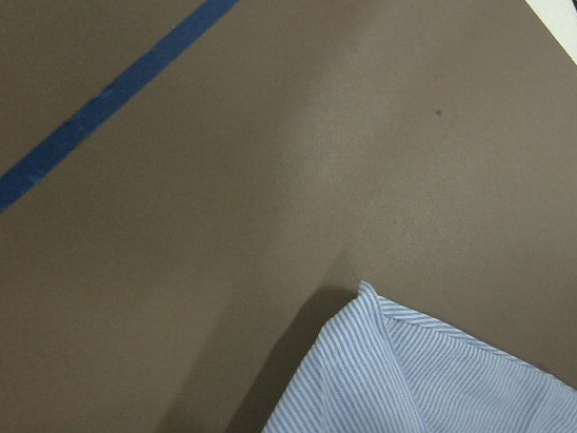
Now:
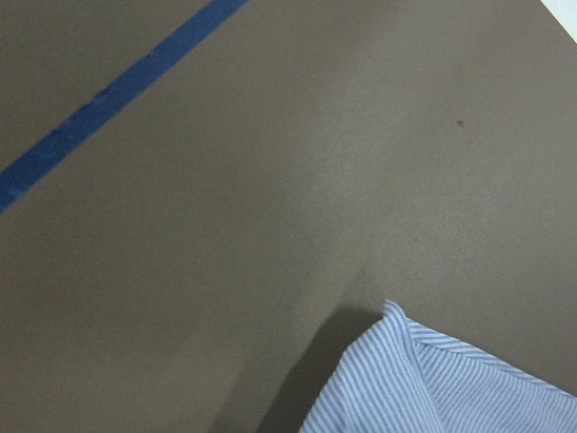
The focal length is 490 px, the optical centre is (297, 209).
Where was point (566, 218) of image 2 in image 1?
[535, 202]
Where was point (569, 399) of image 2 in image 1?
[528, 369]
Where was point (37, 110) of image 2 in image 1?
[50, 103]
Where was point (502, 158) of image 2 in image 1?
[477, 146]
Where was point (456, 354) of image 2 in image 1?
[426, 328]
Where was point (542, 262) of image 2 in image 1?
[510, 242]
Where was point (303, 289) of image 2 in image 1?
[291, 265]
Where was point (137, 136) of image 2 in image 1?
[141, 127]
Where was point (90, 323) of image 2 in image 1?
[101, 295]
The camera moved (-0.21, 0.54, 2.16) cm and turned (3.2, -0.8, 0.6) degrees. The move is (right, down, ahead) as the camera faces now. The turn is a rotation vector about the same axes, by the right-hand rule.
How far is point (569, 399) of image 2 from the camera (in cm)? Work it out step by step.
Match in image 1: (528, 369)
Lens distortion: small
With the camera's turn undone = (528, 369) rotated by (-3.2, 0.8, -0.6) degrees = (543, 399)
Parallax in x = 543 − 569 = -26 px
Pixels from centre = 543 − 297 = 246 px
Depth = (focal length × move right − pixels from centre × move ahead) ÷ parallax = (490 × (-0.21) − 246 × 2.16) ÷ (-26) = (-102.9 − 531.36) ÷ (-26) = -634.26 ÷ (-26) = 24.4 cm
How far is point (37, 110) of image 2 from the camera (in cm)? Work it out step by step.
Match in image 1: (50, 103)
Lens distortion: small
With the camera's turn undone = (50, 103) rotated by (-3.2, 0.8, -0.6) degrees = (60, 134)
Parallax in y = 134 − 110 = 24 px
Pixels from centre = 134 − 209 = -75 px
Depth = (focal length × move down − pixels from centre × move ahead) ÷ parallax = (490 × 0.54 − (-75) × 2.16) ÷ 24 = (264.6 − (-162)) ÷ 24 = 426.6 ÷ 24 = 17.8 cm
